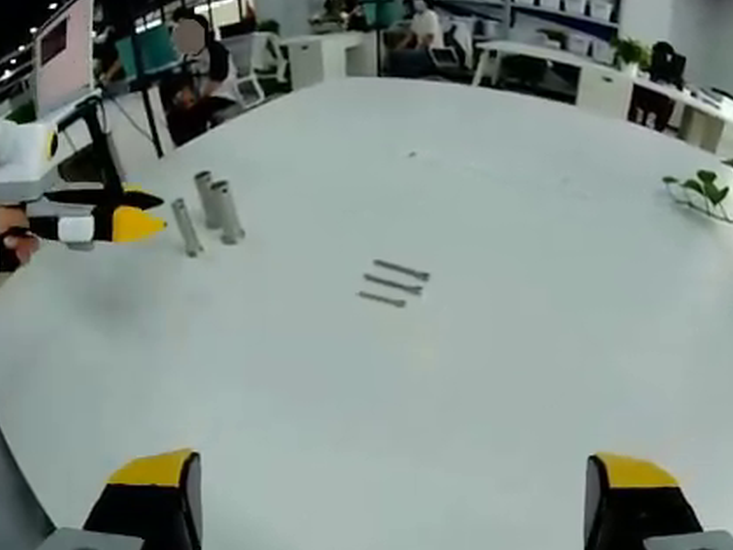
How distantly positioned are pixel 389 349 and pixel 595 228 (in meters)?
0.289

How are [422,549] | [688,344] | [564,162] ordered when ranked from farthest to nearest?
[564,162] > [688,344] > [422,549]

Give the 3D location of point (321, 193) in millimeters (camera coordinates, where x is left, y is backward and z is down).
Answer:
(55, -442, -99)

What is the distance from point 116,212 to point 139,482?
27.7cm

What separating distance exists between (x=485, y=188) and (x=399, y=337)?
260 millimetres

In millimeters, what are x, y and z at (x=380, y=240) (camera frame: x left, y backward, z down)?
(-14, -358, -33)

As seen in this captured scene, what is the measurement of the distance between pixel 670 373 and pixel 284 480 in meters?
0.293

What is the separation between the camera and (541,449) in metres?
0.189

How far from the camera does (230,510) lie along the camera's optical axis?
17.0cm

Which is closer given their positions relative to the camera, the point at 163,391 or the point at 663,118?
the point at 163,391

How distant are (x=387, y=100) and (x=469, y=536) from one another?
845mm

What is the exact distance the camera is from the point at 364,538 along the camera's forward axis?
6.24 inches

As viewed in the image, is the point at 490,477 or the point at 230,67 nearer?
the point at 490,477

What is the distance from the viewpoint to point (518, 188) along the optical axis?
43.7cm

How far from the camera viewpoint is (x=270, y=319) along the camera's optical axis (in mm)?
285

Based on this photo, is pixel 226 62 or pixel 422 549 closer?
pixel 422 549

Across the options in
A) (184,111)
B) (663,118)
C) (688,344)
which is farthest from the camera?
(663,118)

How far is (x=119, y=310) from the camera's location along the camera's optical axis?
0.303 metres

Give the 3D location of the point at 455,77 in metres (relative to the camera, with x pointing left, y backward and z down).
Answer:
(-0.970, -3.610, -2.192)

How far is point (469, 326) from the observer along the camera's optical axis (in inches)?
10.58

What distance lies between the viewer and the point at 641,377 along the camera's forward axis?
0.216 meters

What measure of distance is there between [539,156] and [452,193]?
0.218m

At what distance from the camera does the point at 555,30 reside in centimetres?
358.3
